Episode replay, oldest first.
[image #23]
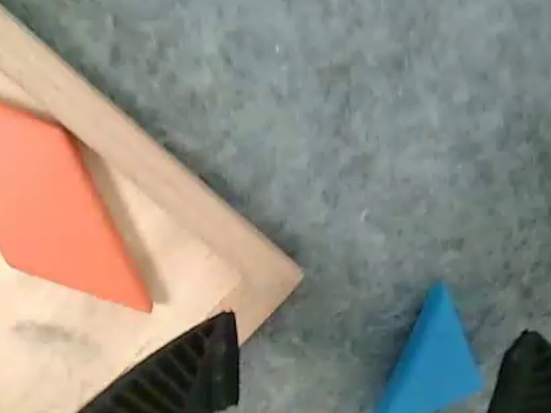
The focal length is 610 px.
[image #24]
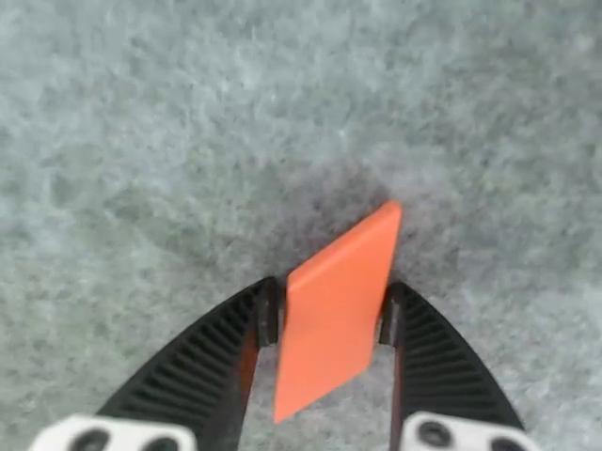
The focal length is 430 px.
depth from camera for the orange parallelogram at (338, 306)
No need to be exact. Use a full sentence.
The estimated depth of the orange parallelogram at (338, 306) from the camera is 12 cm.
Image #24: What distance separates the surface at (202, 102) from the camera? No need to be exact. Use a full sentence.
In camera coordinates, the surface at (202, 102) has a depth of 11 cm.
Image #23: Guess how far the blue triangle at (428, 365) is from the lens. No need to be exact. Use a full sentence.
From the lens, the blue triangle at (428, 365) is about 17 cm away.
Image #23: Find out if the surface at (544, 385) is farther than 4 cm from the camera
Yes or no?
Yes
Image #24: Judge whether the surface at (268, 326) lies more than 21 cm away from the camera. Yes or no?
No
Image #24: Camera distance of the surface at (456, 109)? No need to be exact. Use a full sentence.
The camera is separated from the surface at (456, 109) by 11 cm.
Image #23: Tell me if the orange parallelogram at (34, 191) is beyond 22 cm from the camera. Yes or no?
No
